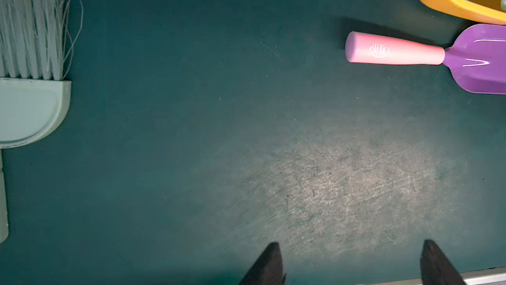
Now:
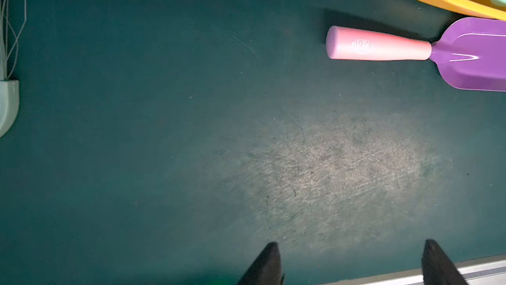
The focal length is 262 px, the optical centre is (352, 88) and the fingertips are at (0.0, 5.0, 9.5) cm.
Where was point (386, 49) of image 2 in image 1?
[402, 53]
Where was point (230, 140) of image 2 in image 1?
[254, 140]
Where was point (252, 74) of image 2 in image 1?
[276, 77]
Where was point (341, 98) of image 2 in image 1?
[359, 101]
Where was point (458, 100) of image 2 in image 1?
[472, 103]
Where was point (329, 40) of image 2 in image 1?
[349, 44]
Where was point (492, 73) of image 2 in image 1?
[505, 77]
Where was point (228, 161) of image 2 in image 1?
[252, 160]
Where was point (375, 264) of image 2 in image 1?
[391, 269]
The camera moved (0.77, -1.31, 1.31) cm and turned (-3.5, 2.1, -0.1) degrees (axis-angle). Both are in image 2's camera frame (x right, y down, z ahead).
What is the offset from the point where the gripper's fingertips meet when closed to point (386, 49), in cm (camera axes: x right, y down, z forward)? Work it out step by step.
Match in image 1: (402, 53)
Lens distortion: small
Corrected for the turn = (402, 53) rotated by (3.5, -2.1, 0.1) degrees = (393, 37)
Disparity in y = 37 - 49 = -12 px
Pixels from centre = 37 - 88 = -51 px
Depth = (focal length · move down - pixels from centre · move ahead) / disparity = (262 · (-1.31) - (-51) · 1.31) / (-12) = (-343.22 - (-66.81)) / (-12) = -276.41 / (-12) = 23.0 cm
Right of the camera ≈ 3.0 cm
Down from the camera ≈ -3.2 cm
Offset = (right, down, depth) - fingertips = (3.0, -3.2, 23.0) - (0.0, 5.0, 9.5) = (3.0, -8.2, 13.5) cm
Would the fingertips close on that exact spot? no
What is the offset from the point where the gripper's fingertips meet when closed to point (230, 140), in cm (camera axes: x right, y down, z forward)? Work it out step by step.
Match in image 1: (254, 140)
Lens distortion: small
Corrected for the turn = (254, 140) rotated by (3.5, -2.1, 0.1) degrees = (244, 124)
Disparity in y = 124 - 140 = -16 px
Pixels from centre = 124 - 88 = 36 px
Depth = (focal length · move down - pixels from centre · move ahead) / disparity = (262 · (-1.31) - 36 · 1.31) / (-16) = (-343.22 - 47.16) / (-16) = -390.38 / (-16) = 24.4 cm
Right of the camera ≈ -11.3 cm
Down from the camera ≈ 4.5 cm
Offset = (right, down, depth) - fingertips = (-11.3, 4.5, 24.4) - (0.0, 5.0, 9.5) = (-11.3, -0.5, 14.9) cm
Would the fingertips close on that exact spot? no
